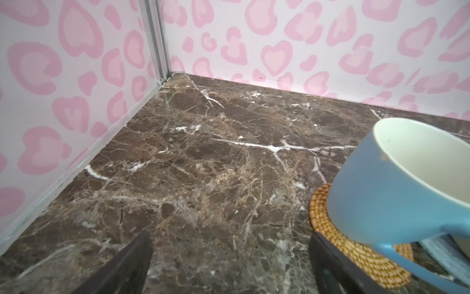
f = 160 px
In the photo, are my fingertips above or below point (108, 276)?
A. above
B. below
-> A
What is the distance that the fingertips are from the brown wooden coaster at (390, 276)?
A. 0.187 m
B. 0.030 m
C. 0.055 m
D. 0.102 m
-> A
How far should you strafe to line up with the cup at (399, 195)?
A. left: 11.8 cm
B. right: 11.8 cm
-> B
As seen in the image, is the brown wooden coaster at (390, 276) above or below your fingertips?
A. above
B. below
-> B
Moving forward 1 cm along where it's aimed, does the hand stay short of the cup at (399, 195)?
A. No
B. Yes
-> B
